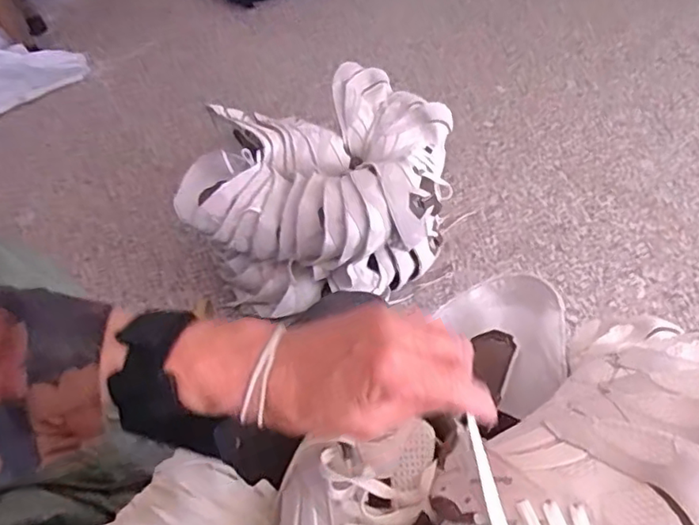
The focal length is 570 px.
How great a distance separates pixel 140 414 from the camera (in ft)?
1.08

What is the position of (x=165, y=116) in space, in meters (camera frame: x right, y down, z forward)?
(-0.445, -0.361, 1.431)

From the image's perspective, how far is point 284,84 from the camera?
136.6cm

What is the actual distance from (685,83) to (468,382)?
1193 millimetres

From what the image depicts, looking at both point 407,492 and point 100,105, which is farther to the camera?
point 100,105

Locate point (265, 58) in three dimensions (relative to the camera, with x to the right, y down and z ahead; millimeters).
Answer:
(-204, -504, 1401)

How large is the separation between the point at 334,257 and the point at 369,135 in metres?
0.22

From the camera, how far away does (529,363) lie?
52.2 cm

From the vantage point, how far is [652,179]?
3.474 feet

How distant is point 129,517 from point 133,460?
0.17m

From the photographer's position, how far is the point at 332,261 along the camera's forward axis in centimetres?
88.3

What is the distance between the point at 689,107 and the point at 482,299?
90.0cm

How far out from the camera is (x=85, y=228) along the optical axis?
4.153 ft

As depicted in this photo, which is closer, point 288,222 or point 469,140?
point 288,222

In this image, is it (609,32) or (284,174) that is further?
(609,32)

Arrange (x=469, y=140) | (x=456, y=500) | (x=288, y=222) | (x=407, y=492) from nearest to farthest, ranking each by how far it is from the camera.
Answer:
1. (x=456, y=500)
2. (x=407, y=492)
3. (x=288, y=222)
4. (x=469, y=140)

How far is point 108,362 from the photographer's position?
0.32 meters

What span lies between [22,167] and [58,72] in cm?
27.1

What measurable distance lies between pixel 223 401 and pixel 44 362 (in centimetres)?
9.2

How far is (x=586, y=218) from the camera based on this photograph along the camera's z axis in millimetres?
1043

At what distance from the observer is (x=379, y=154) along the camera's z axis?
90.8 centimetres

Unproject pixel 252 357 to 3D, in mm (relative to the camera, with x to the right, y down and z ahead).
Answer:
(-50, 50, 320)

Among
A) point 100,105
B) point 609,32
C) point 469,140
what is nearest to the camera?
point 469,140
